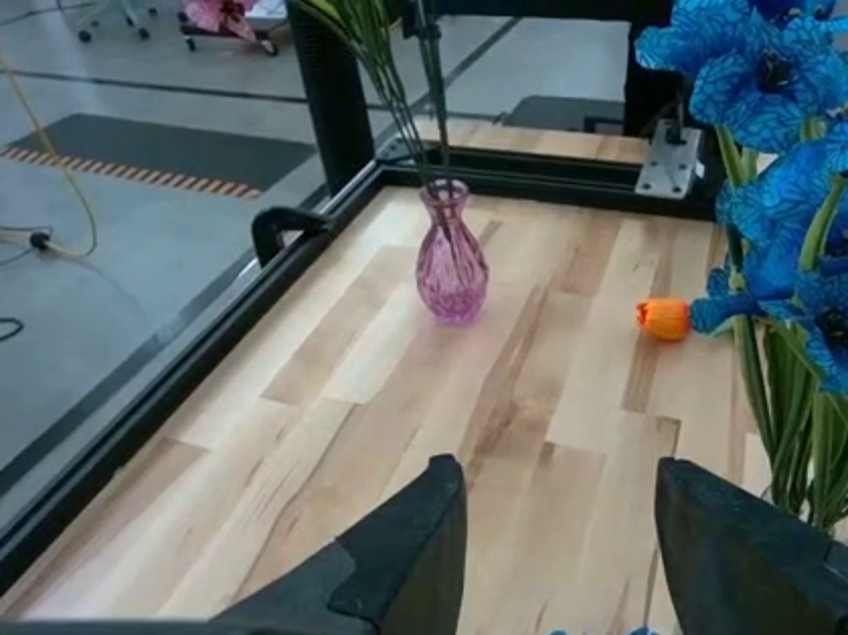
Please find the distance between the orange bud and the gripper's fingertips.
about 0.417 m
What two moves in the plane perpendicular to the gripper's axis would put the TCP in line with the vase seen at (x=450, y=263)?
left 0.054 m, down 0.044 m
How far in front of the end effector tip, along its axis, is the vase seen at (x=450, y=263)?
about 0.425 m
